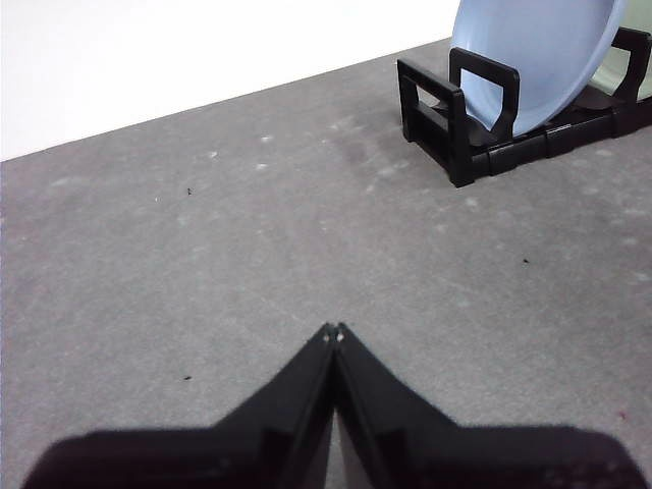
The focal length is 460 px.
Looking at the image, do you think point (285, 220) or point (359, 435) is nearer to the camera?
point (359, 435)

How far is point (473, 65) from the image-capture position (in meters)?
0.408

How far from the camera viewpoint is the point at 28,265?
1.341 feet

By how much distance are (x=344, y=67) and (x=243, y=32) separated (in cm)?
15.5

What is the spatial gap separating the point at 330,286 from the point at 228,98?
481 millimetres

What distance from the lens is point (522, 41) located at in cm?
40.6

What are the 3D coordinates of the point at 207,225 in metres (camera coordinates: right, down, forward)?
(-0.111, -0.017, 0.407)

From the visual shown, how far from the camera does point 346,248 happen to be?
343mm

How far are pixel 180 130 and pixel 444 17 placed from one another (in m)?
0.444

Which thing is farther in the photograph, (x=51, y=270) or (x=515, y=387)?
(x=51, y=270)

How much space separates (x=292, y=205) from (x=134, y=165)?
0.826ft

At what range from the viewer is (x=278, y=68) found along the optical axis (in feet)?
2.299

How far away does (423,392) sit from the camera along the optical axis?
0.234 metres

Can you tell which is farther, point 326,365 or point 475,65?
point 475,65

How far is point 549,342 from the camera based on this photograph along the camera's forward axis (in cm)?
24.3

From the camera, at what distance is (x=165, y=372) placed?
278 millimetres

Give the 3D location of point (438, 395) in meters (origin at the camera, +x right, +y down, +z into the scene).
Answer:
(0.052, 0.075, 0.231)

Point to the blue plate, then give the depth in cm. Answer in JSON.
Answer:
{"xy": [535, 52], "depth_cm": 39.2}
